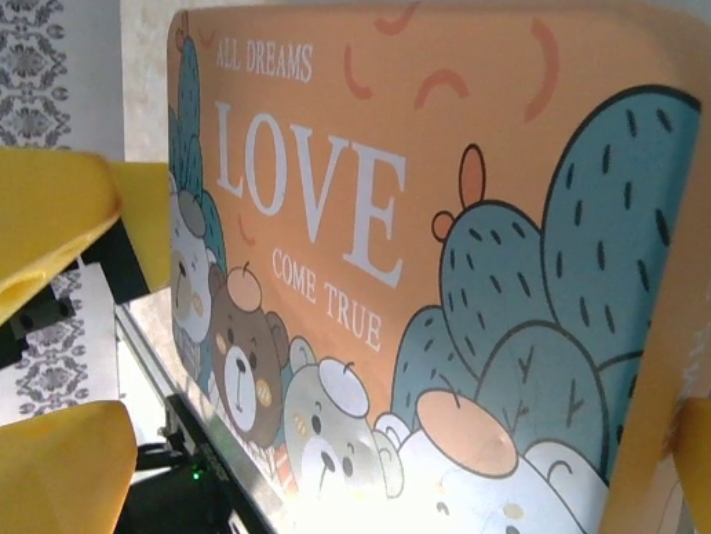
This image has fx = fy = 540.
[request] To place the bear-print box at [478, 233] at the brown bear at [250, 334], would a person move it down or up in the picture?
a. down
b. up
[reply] a
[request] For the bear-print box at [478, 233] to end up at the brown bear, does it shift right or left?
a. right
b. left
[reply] b
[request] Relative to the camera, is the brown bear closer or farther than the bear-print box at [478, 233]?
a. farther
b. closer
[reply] a
